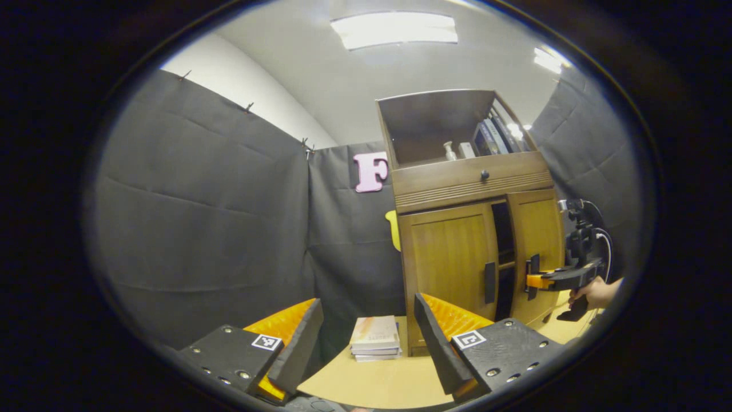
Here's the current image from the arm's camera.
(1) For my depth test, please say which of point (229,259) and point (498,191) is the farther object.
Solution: point (229,259)
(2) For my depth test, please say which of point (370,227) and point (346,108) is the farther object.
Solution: point (346,108)
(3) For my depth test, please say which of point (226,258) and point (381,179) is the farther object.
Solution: point (381,179)
